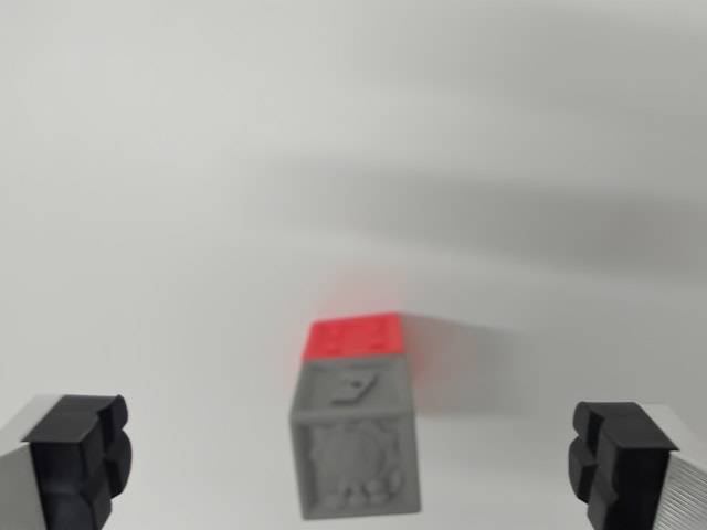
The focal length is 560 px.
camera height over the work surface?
approx. 32.0 cm
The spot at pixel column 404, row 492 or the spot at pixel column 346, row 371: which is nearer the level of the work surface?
the spot at pixel column 346, row 371
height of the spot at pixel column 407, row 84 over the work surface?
approx. 0.0 cm
